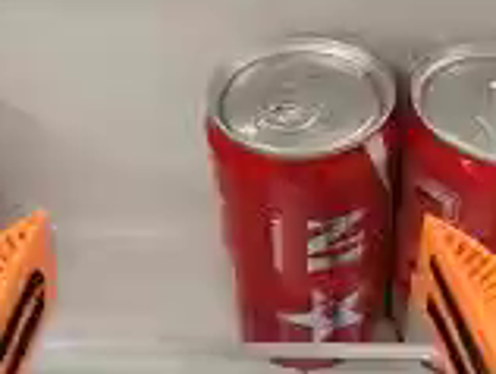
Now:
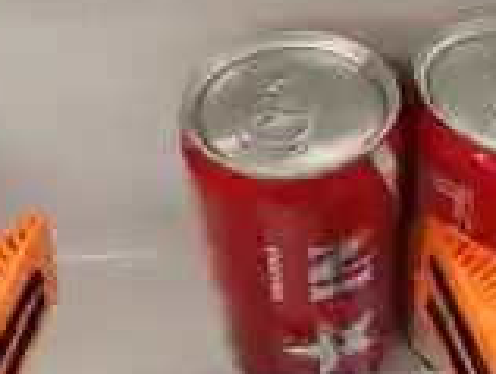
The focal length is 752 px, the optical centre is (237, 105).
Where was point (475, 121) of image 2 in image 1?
[461, 130]
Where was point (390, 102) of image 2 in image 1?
[386, 102]
